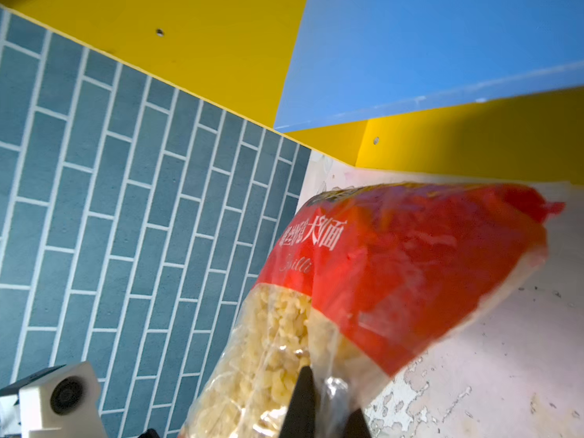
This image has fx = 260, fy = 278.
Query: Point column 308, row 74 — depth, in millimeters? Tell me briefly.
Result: It's about 268mm away.
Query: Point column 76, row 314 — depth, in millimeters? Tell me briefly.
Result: It's about 480mm away.
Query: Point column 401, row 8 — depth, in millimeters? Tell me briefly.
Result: It's about 164mm away.
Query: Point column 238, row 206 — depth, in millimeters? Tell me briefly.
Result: It's about 564mm away.
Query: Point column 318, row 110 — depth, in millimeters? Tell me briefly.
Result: It's about 237mm away.
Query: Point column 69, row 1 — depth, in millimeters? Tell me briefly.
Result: It's about 241mm away.
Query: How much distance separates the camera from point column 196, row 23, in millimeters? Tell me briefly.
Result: It's about 275mm away.
